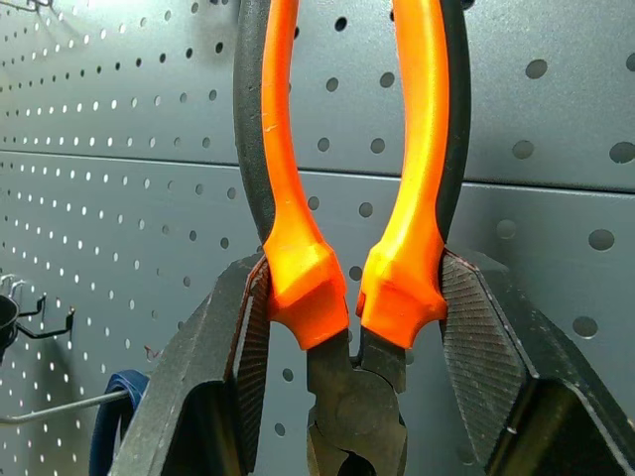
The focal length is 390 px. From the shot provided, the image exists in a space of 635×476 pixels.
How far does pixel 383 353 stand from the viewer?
0.088m

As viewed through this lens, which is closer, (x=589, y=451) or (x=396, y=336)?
(x=589, y=451)

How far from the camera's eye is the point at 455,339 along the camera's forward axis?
0.272 feet

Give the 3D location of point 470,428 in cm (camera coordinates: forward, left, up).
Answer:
(7.5, -3.0, -3.7)

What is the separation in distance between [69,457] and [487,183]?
1.082 ft

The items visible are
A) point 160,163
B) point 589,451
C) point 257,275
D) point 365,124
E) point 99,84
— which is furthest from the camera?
point 99,84

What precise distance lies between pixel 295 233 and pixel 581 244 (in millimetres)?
88

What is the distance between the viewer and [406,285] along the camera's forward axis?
0.085 meters

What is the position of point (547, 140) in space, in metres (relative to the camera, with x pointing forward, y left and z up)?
(0.119, -0.072, 0.029)

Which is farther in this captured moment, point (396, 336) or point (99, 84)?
point (99, 84)

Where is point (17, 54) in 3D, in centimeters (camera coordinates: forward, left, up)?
(35.5, 27.3, 16.6)

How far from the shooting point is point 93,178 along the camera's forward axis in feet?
0.887

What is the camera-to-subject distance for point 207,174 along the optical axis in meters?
0.203

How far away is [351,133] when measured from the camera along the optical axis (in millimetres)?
155

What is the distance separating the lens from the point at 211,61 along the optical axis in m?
0.204

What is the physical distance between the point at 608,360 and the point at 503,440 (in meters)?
0.070

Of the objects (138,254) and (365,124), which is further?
(138,254)

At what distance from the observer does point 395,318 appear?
8.7 cm

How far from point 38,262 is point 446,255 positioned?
347 mm

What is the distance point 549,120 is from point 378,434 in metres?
0.104

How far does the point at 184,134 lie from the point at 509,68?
16.2 centimetres

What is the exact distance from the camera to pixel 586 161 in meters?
0.114

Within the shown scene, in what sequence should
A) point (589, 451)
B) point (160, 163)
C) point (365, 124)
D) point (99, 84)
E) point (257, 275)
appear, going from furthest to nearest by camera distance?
point (99, 84)
point (160, 163)
point (365, 124)
point (257, 275)
point (589, 451)
